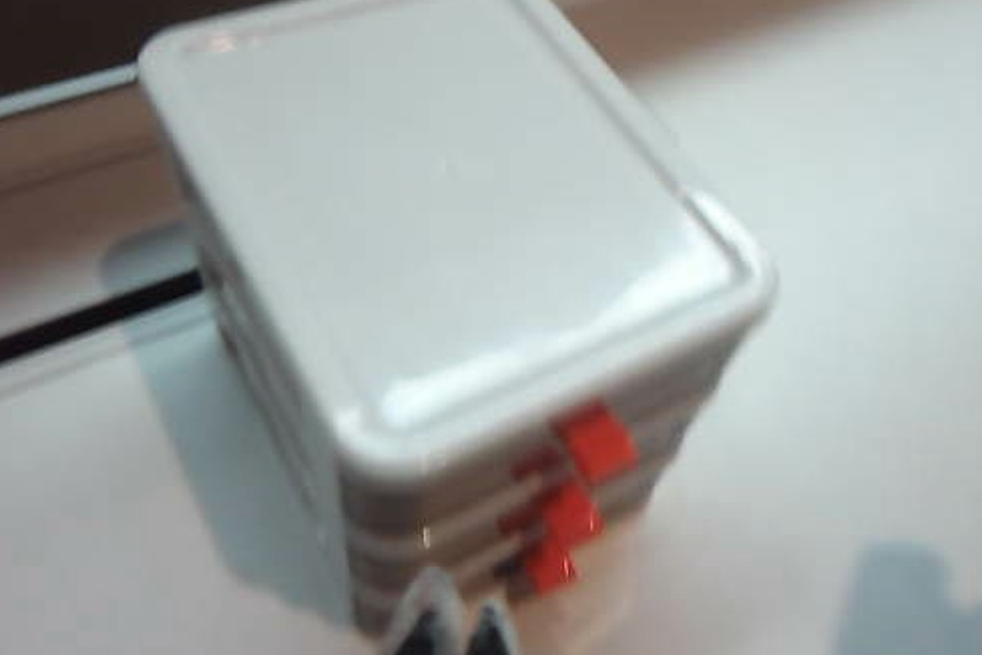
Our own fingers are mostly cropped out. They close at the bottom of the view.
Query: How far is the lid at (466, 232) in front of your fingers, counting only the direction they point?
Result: The remaining forward travel before the fingers are even with the lid at (466, 232) is 15.7 centimeters.
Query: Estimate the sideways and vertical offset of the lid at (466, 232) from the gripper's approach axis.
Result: The alignment correction needed for the lid at (466, 232) in the gripper frame is 1.3 centimeters to the left and 2.9 centimeters down.
